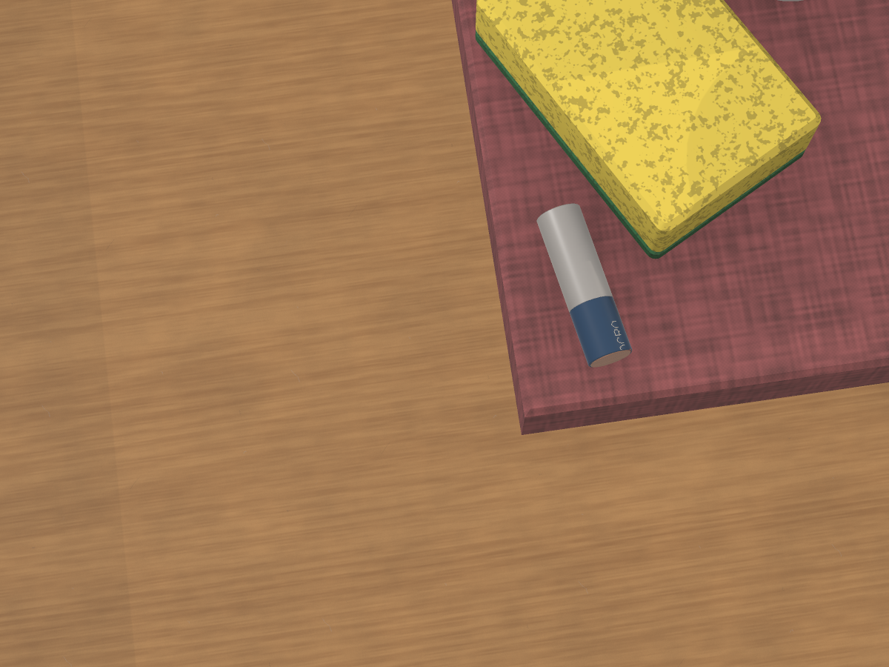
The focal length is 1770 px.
* **width of the battery in scene:** 14 millimetres
* **viewer distance to the battery:** 543 millimetres
* **length of the battery:** 51 millimetres
